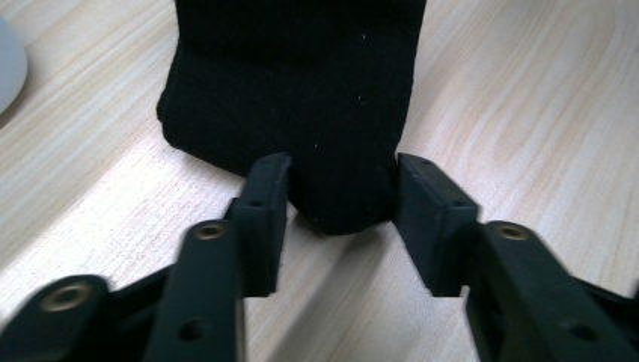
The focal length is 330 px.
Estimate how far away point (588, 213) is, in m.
0.123
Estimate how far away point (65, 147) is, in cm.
12.2
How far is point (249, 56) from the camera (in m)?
0.117
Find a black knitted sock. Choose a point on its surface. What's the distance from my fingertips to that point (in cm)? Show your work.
Where the fingertips would meet: pixel (348, 186), depth ≈ 11.2 cm
Black knitted sock: pixel (290, 82), depth ≈ 11.6 cm
Ahead = object depth - fingertip depth = 11.6 - 11.2 = 0.4 cm
Right of the fingertips ≈ -2.0 cm
Down from the fingertips ≈ -3.7 cm
Distance = √(ahead² + right² + down²) = √(0.4² + (-2.0)² + (-3.7)²) = 4.2 cm
